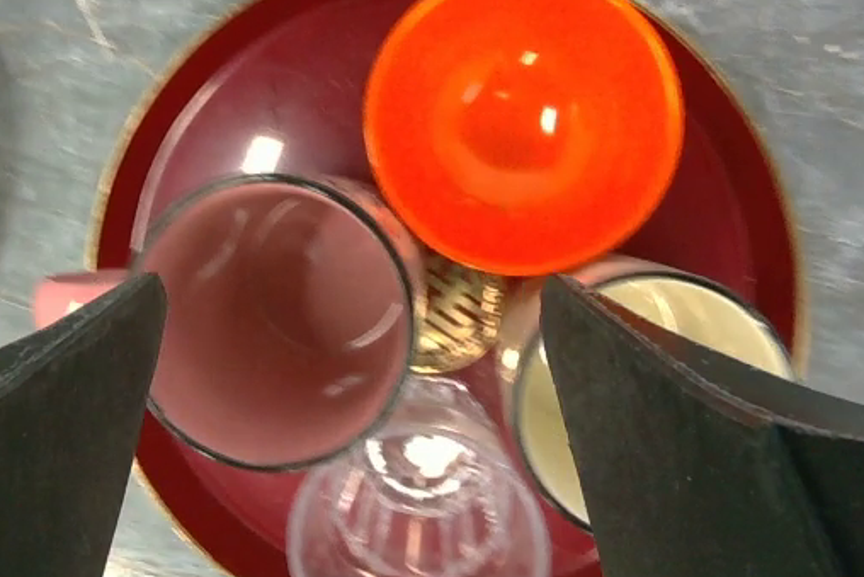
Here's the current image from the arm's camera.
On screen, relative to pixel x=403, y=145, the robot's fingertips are lower.
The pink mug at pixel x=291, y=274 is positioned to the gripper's left.
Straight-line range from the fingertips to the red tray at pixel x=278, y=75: 17.7 centimetres.
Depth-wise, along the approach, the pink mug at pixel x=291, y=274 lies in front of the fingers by 8.6 centimetres.
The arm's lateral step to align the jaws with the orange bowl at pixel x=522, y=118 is 6.8 centimetres to the right.
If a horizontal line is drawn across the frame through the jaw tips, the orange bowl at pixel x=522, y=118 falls above it.
